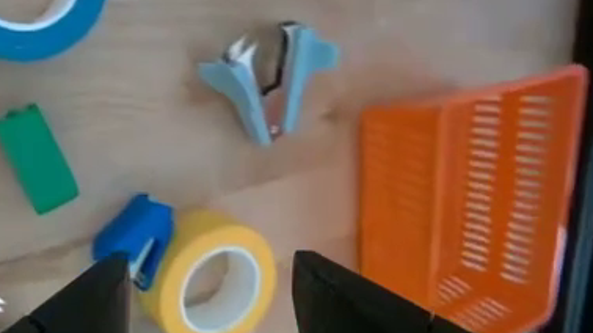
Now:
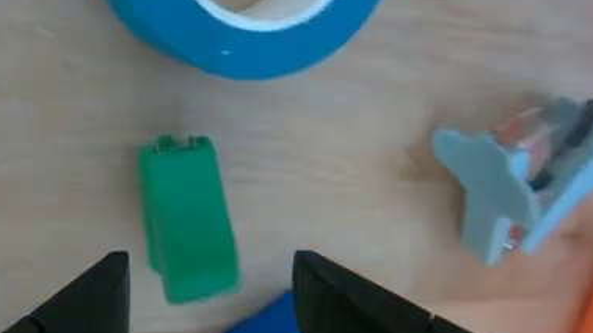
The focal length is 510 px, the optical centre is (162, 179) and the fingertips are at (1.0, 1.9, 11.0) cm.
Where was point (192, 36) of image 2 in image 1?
out of view
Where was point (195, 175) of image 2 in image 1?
[33, 133]
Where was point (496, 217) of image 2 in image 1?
[251, 113]
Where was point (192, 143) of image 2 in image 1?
[25, 111]
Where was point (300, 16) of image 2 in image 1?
[59, 14]
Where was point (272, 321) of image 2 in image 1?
[128, 220]
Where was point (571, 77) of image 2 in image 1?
[280, 10]
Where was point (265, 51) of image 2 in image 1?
[44, 40]
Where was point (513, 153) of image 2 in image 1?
[234, 67]
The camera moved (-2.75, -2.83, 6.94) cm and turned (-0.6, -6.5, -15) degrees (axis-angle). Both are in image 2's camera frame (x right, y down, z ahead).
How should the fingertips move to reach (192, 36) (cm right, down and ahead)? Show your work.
Match in image 1: out of view, so can't triangulate
Depth by eye ≈ 9.7 cm
Right of the camera = (x − centre x) × depth ÷ focal length = (192 − 162) × 9.7 ÷ 510 = 0.6 cm
Down from the camera = (y − centre y) × depth ÷ focal length = (36 − 179) × 9.7 ÷ 510 = -2.7 cm
From the fingertips = (right, down, depth) − fingertips = (0.6, -2.7, 9.7) − (1.0, 1.9, 11.0) = (-0.4, -4.6, -1.3) cm
Between the fingers? no
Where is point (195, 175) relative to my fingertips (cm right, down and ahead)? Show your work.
Match in image 1: (33, 133)
Lens distortion: small
Corrected for the turn = (33, 133) rotated by (0.6, 6.5, 15) degrees = (109, 105)
Shift in x = 109 − 195 = -86 px
Pixels from centre = 109 − 162 = -53 px
Depth = (focal length × move right − pixels from centre × move ahead) ÷ shift = (510 × (-2.75) − (-53) × 6.94) ÷ (-86) = (-1402.5 − (-367.82)) ÷ (-86) = -1034.68 ÷ (-86) = 12.0 cm
Right of the camera = (x − centre x) × depth ÷ focal length = (195 − 162) × 12.0 ÷ 510 = 0.8 cm
Down from the camera = (y − centre y) × depth ÷ focal length = (175 − 179) × 12.0 ÷ 510 = -0.1 cm
From the fingertips = (right, down, depth) − fingertips = (0.8, -0.1, 12.0) − (1.0, 1.9, 11.0) = (-0.2, -2.0, 1.0) cm
Between the fingers? no
